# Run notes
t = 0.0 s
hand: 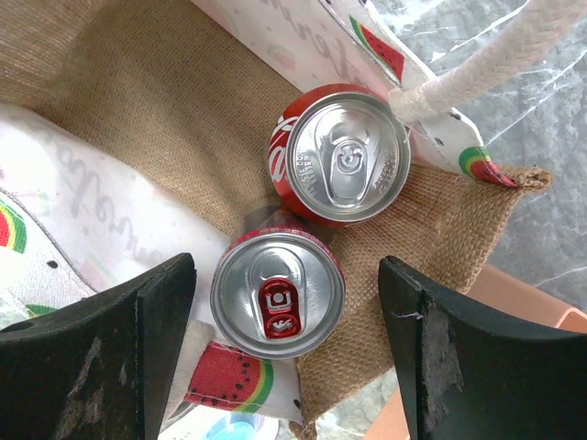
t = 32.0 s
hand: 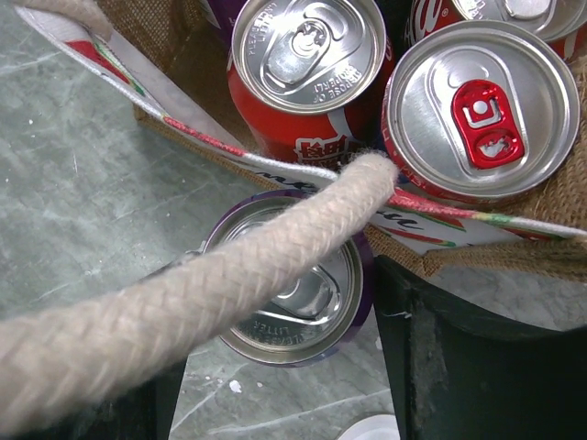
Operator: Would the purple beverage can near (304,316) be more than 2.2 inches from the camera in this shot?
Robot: yes
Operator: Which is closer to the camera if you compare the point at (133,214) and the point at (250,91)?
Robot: the point at (250,91)
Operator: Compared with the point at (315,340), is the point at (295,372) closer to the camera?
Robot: no
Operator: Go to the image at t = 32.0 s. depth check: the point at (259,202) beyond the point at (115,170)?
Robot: no
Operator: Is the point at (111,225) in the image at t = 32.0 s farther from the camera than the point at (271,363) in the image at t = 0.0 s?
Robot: yes
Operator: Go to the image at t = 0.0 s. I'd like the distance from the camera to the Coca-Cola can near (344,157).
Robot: 5.9 inches
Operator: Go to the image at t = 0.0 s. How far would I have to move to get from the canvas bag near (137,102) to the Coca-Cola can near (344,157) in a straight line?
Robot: 6.5 inches
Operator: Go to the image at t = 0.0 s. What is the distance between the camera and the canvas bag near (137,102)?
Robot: 9.4 inches
